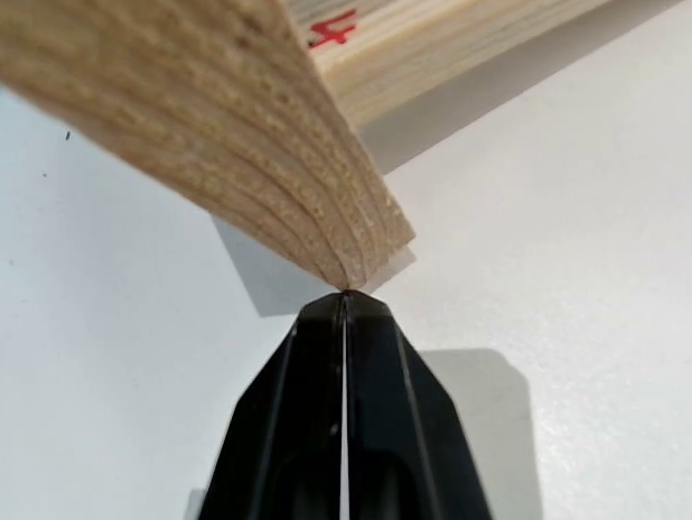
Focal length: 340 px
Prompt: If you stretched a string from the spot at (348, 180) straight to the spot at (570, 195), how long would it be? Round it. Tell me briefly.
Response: The distance separating the spot at (348, 180) and the spot at (570, 195) is roughly 0.07 m.

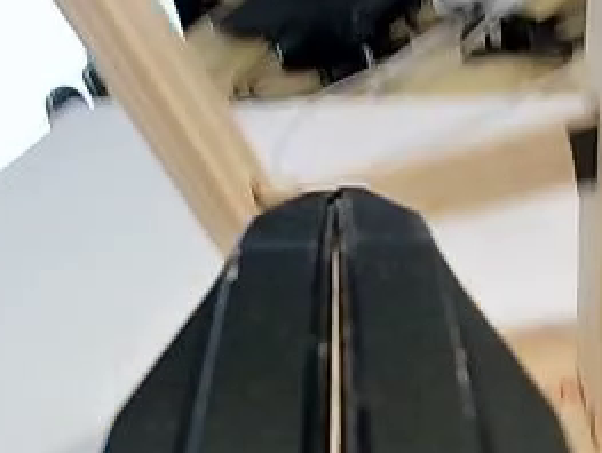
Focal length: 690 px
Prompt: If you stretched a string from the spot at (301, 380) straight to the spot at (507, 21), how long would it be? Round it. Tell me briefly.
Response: The distance separating the spot at (301, 380) and the spot at (507, 21) is roughly 0.60 m.

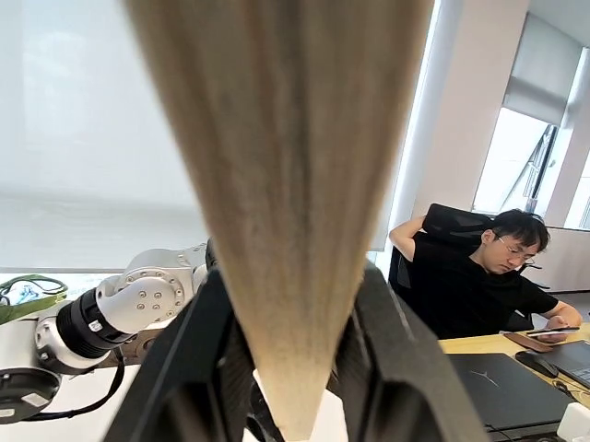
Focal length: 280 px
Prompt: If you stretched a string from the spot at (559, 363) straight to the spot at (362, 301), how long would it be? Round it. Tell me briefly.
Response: The distance separating the spot at (559, 363) and the spot at (362, 301) is roughly 1.20 m.

